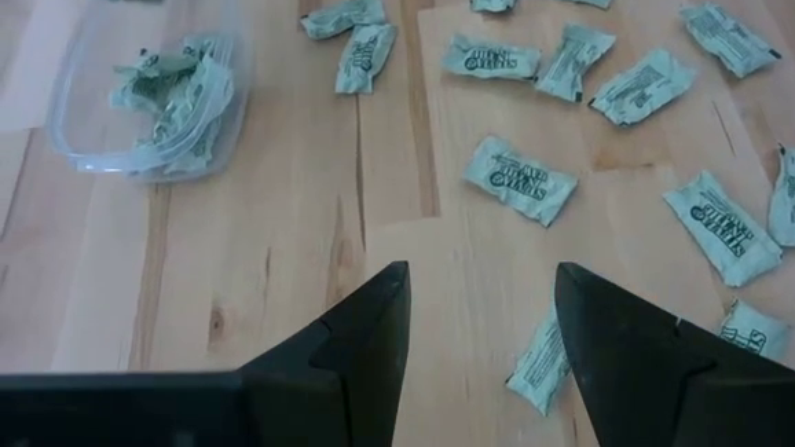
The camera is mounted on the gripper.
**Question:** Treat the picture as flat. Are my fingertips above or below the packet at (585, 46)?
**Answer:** Below

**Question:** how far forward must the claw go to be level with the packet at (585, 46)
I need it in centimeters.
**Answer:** About 19.8 cm

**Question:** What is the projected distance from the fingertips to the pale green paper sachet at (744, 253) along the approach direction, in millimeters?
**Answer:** About 101 mm

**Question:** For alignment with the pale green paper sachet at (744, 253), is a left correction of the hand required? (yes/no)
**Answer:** No

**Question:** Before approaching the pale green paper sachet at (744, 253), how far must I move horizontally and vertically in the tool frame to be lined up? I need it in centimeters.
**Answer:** Right 13.8 cm; down 4.2 cm

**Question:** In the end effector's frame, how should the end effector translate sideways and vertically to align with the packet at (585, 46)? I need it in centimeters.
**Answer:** Right 7.7 cm; up 5.3 cm

